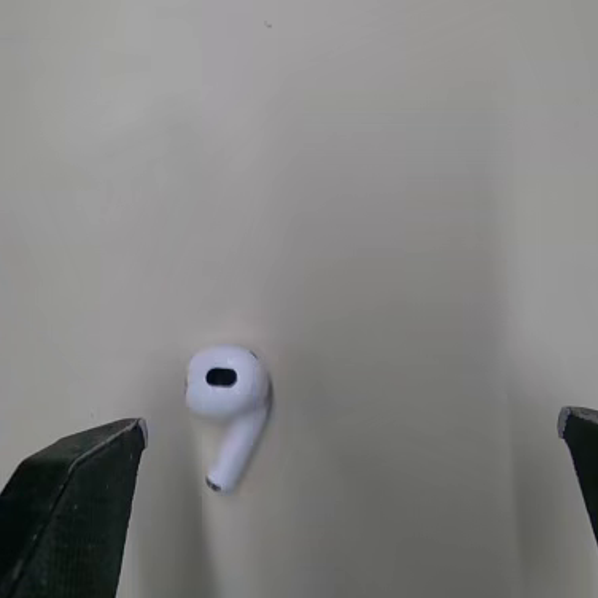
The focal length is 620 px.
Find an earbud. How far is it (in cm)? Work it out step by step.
Location: (228, 377)
Edge pixels: (228, 345), (228, 490)
Size in the image = 490 − 345 = 145 px
True size ≈ 3.1 cm
Depth = focal length × true size ÷ size in the image = 620 × 3.1 ÷ 145 = 13.3 cm
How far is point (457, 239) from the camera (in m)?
0.13
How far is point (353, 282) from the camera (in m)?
0.13
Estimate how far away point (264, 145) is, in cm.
12.8
